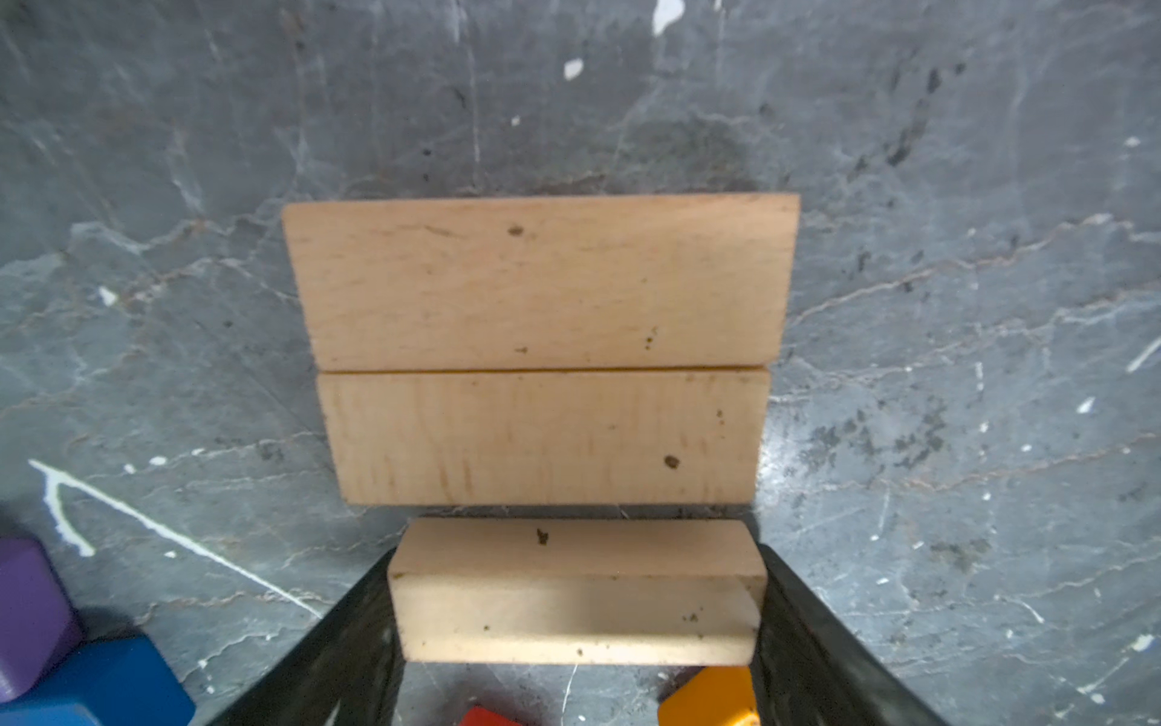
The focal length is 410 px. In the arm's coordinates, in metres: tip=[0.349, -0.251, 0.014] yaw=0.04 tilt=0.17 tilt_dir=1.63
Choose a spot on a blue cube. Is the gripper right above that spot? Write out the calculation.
Blue cube: at (115, 684)
Going straight down, the gripper lands at: (575, 580)
Gap right in the image: about -0.111 m
Gap up in the image: about -0.027 m
Image right, in the arm's axes = (cos(yaw), sin(yaw)) = (cos(0.04), sin(0.04)) = (0.999, 0.040)
Image up, in the arm's axes = (-sin(yaw), cos(yaw)) = (-0.040, 0.999)
Move = gap right * image right + gap up * image up = -0.111 * (0.999, 0.040) + (-0.027) * (-0.040, 0.999) = (-0.110, -0.031) m
New position = tip + move = (0.349, -0.251) + (-0.110, -0.031) = (0.239, -0.282) m
Distance to move = sqrt((-0.110)^2 + (-0.031)^2) = 0.114 m
Lined up (within 0.02 m)? 0.114 >= 0.02, so no
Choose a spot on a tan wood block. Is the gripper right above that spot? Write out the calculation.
Tan wood block: at (546, 281)
Going straight down, the gripper lands at: (575, 580)
Gap right in the image: about -0.004 m
Gap up in the image: about 0.066 m
Image right, in the arm's axes = (cos(yaw), sin(yaw)) = (cos(0.04), sin(0.04)) = (0.999, 0.040)
Image up, in the arm's axes = (-sin(yaw), cos(yaw)) = (-0.040, 0.999)
Move = gap right * image right + gap up * image up = -0.004 * (0.999, 0.040) + 0.066 * (-0.040, 0.999) = (-0.007, 0.066) m
New position = tip + move = (0.349, -0.251) + (-0.007, 0.066) = (0.342, -0.185) m
Distance to move = sqrt((-0.007)^2 + 0.066^2) = 0.066 m
Lined up (within 0.02 m)? 0.066 >= 0.02, so no
